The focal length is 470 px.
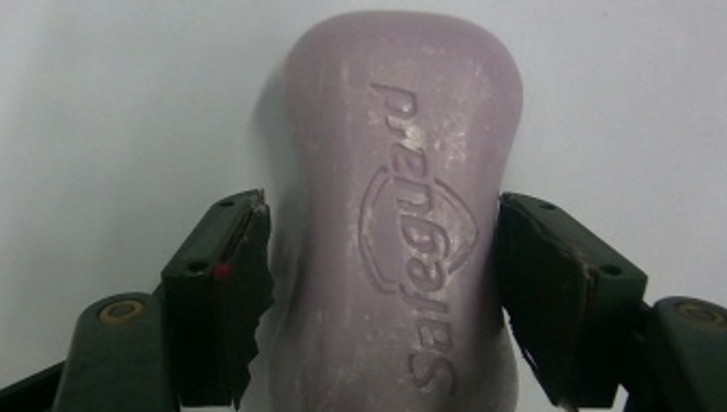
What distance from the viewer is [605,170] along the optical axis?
0.412ft

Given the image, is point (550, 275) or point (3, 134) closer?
point (550, 275)

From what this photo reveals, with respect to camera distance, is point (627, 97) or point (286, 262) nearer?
point (286, 262)

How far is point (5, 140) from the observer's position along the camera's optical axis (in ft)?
0.364

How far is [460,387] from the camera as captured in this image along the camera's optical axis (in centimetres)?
8.1

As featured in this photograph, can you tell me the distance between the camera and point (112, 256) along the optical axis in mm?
112

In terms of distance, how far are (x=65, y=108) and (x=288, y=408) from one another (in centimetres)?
9.2

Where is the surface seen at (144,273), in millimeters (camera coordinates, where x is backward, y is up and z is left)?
(-112, -17, 54)

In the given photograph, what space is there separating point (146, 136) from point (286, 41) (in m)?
0.043

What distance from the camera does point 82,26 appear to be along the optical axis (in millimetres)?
115

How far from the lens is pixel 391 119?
0.269ft

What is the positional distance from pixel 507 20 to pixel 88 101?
4.34 inches

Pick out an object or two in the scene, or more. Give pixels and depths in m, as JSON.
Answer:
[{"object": "lilac soap", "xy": [395, 245], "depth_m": 0.080}]

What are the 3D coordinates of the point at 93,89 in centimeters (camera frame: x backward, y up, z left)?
(-11.4, 3.0, 6.8)

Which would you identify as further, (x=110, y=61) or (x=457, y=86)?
(x=110, y=61)

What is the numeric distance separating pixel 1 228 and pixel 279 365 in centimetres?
8.3

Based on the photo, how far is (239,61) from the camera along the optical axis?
0.118 m

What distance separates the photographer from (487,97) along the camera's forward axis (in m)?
0.086
